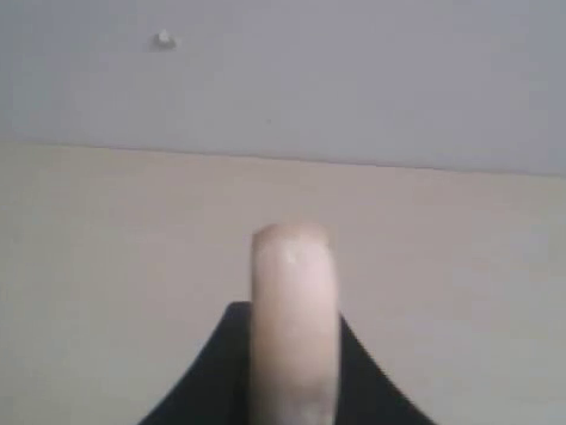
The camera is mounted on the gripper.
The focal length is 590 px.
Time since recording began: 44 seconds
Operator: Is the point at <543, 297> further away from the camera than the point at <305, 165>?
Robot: No
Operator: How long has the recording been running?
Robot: It has been running for 44 seconds.
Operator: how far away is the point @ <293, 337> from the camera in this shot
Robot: ~8.2 cm
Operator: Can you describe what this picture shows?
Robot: A blurry, pale pinkish object with a rounded end stands upright at the bottom, with dark shapes on either side, in front of a plain beige area and a greyish area above it.
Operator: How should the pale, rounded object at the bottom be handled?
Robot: Gently, with a light, steady grip.
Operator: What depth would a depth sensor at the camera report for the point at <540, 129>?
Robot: ~46.2 cm
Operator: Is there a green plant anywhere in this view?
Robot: No, there isn't.
